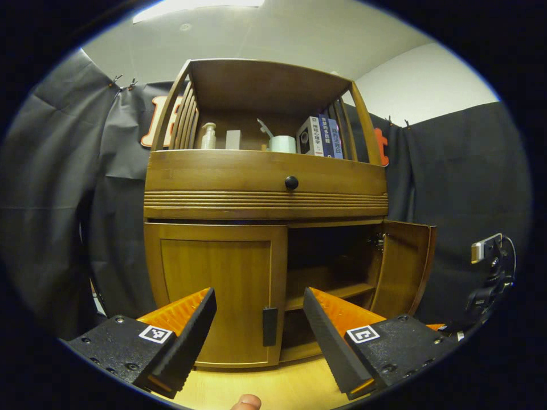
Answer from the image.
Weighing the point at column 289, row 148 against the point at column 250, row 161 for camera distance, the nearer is the point at column 250, row 161.
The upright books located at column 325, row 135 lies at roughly 589 mm from the camera.
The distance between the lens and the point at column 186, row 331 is 69 mm.
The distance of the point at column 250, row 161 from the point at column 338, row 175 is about 179 mm.
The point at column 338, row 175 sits 354 mm from the camera.
